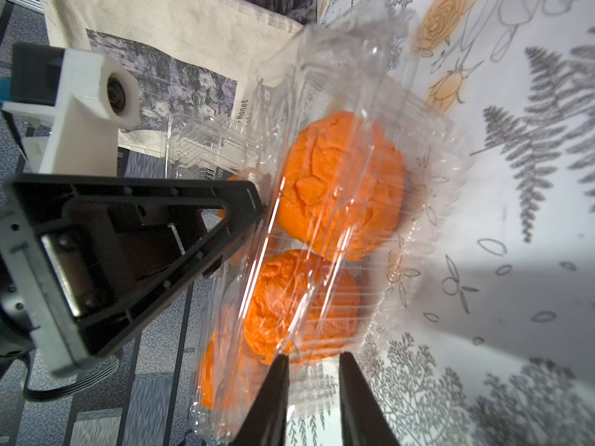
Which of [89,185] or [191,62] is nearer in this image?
[89,185]

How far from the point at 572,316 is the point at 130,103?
8.94 inches

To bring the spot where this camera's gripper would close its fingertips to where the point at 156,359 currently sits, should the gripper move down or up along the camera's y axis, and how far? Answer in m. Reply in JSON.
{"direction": "down", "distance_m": 0.242}

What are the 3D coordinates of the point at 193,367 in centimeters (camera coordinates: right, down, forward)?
(-25.1, 32.7, 61.6)

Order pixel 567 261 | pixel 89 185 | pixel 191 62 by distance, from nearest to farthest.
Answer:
pixel 567 261, pixel 89 185, pixel 191 62

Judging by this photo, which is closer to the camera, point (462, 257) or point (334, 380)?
point (462, 257)

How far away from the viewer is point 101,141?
0.155 m

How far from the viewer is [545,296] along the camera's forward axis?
0.226ft

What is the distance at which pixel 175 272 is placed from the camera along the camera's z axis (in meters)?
0.101

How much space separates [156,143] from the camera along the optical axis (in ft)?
1.589

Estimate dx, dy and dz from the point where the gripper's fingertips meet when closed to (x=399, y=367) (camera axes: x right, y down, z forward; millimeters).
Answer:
(42, 11, 18)

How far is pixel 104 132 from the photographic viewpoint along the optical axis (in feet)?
0.514

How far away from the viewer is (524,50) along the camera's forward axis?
8.4 cm

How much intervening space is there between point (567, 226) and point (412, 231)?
0.055 metres

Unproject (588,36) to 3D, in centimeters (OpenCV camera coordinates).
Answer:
(8.4, -5.0, 6.8)

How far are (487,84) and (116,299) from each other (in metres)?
0.159

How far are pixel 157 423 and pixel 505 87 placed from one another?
78.2 cm

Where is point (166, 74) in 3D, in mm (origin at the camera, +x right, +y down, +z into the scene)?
(-174, -186, 346)

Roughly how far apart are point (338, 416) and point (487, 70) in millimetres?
183

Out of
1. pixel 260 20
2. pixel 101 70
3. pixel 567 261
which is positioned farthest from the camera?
pixel 260 20

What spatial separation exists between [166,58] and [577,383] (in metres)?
0.427

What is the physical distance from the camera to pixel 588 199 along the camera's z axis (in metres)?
0.063

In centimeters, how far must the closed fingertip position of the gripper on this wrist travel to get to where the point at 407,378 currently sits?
4.7

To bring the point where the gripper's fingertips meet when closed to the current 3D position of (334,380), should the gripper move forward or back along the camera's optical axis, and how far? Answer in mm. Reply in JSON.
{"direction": "forward", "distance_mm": 66}

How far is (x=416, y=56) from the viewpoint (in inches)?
5.23

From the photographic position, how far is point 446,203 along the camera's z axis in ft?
0.340

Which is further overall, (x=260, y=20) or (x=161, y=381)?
(x=161, y=381)
